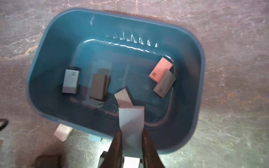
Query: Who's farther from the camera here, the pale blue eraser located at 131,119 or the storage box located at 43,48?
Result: The storage box
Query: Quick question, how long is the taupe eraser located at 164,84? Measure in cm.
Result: 4.6cm
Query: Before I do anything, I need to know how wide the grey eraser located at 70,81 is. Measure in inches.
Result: 1.1in
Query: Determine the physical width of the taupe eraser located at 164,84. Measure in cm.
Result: 2.5cm
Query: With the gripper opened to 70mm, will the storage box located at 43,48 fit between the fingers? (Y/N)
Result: N
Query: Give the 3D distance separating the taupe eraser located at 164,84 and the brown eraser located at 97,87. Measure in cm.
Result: 12.4cm
